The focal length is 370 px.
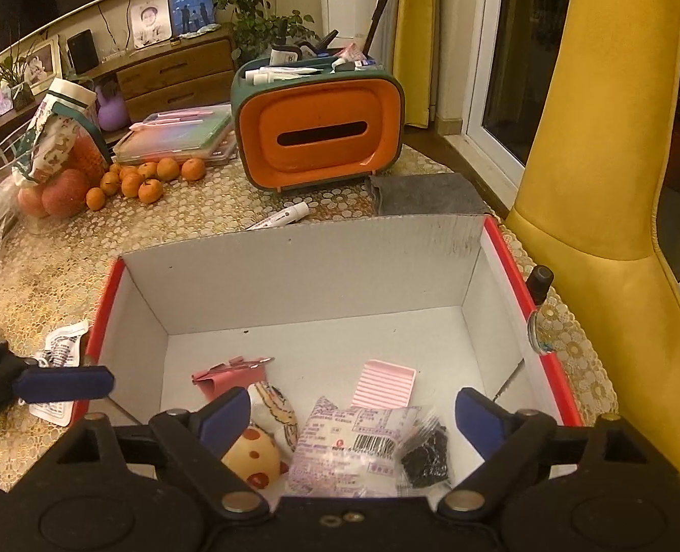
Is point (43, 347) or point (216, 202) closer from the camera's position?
point (43, 347)

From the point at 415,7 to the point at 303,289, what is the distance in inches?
53.05

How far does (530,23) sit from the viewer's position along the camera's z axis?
114.7 centimetres

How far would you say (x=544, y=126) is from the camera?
0.36 m

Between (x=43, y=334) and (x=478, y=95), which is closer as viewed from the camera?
(x=43, y=334)

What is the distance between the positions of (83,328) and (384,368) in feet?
1.01

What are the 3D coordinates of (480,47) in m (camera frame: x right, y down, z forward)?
(0.519, -0.884, 1.180)

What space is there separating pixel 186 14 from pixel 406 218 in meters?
1.84

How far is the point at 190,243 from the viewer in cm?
25.3

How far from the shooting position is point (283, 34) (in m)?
1.34

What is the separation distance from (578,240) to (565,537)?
40.0cm

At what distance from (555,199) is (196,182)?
1.526ft

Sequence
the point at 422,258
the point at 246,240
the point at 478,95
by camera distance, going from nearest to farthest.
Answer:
the point at 246,240
the point at 422,258
the point at 478,95

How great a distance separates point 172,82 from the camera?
1.34 m

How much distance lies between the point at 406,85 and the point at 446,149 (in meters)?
0.31

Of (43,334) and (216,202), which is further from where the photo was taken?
(216,202)

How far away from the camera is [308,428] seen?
22.9 centimetres

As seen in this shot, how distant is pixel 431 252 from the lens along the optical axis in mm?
282

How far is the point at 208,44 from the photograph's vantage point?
127.6 centimetres

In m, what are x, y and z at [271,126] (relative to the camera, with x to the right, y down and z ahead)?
(-0.073, -0.161, 0.380)

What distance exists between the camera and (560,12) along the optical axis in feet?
3.80

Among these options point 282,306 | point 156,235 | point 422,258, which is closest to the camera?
point 422,258

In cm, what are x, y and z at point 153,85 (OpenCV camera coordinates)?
(-79.8, -82.3, 132.8)
